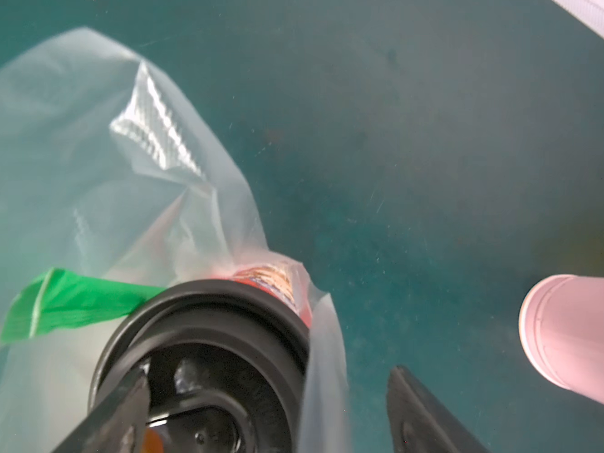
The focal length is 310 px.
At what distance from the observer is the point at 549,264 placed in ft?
1.06

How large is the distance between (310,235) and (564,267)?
0.24 meters

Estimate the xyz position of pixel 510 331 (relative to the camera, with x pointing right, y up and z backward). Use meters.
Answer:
(0.186, -0.089, -0.312)

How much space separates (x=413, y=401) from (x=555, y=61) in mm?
400

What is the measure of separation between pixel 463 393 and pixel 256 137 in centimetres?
28.9

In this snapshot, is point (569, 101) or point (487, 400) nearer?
point (487, 400)

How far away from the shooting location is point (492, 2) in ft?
1.12

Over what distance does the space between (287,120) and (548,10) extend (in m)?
0.29

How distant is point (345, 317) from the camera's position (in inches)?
11.51

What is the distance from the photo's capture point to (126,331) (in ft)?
0.32

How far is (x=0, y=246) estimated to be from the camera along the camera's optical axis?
0.25 m

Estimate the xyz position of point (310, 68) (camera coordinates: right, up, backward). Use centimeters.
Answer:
(0.7, 15.1, -31.1)

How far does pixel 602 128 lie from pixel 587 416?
0.834 feet

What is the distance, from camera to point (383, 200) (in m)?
0.31

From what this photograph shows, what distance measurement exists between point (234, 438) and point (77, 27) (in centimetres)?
38.1

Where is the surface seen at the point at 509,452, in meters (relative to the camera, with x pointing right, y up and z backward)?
(0.176, -0.183, -0.301)

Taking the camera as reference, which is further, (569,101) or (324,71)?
(569,101)

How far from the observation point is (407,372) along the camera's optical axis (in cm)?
9.2

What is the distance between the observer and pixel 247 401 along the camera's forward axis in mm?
94

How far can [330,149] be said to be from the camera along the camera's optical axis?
306 mm

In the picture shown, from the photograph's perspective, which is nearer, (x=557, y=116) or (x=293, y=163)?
(x=293, y=163)
